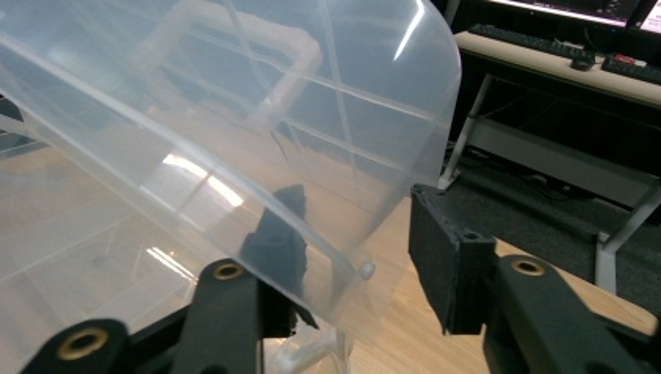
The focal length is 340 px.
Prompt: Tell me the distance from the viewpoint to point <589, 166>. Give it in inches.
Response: I'd estimate 56.7 in.

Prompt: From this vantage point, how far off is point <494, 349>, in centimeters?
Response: Looks like 6.6 cm.

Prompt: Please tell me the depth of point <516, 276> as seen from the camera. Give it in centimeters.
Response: The camera is 6.6 cm from point <516, 276>.

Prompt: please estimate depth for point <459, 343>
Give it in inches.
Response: Approximately 13.3 in.

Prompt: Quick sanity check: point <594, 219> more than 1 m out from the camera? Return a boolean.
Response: True

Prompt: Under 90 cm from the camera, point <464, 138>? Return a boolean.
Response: False

